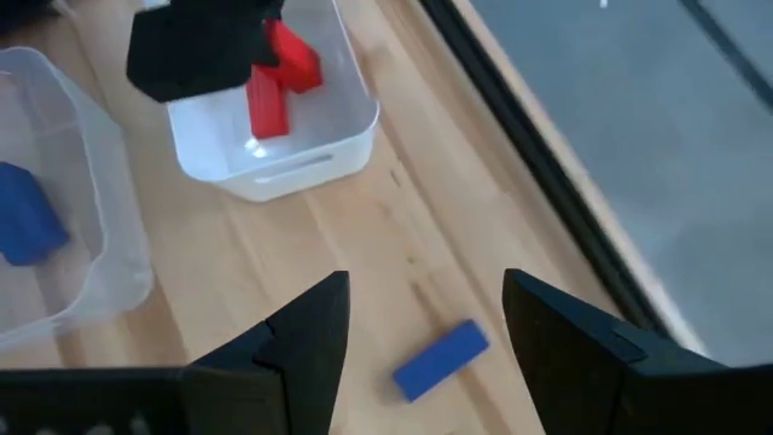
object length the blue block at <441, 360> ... 73 millimeters
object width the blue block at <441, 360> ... 26 millimeters
